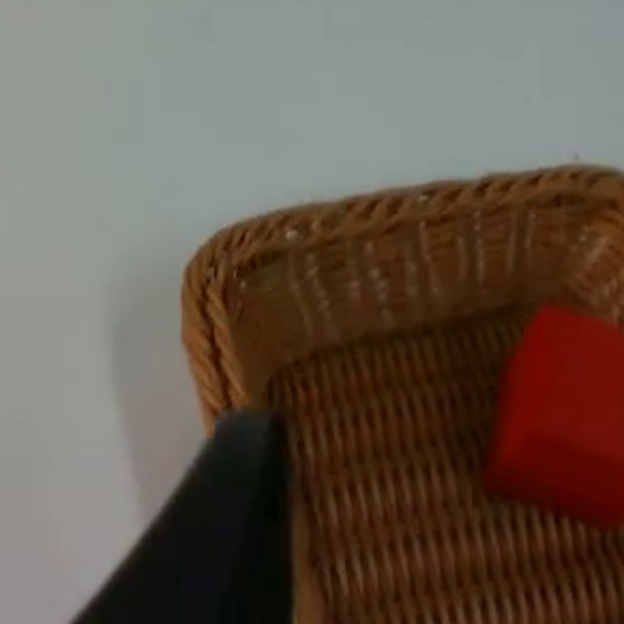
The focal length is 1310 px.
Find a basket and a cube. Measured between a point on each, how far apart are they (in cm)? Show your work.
Basket: at (404, 215), depth ≈ 47.4 cm
Cube: at (586, 412), depth ≈ 43.2 cm
Offset across the image ≈ 8.4 cm
Depth offset = 47.4 - 43.2 = 4.2 cm
Straight-line distance = √(offset across the image² + depth offset²) = √(8.4² + 4.2²) = 9.4 cm
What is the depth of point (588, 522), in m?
0.461
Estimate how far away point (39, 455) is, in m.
0.473
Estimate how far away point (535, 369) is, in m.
0.442
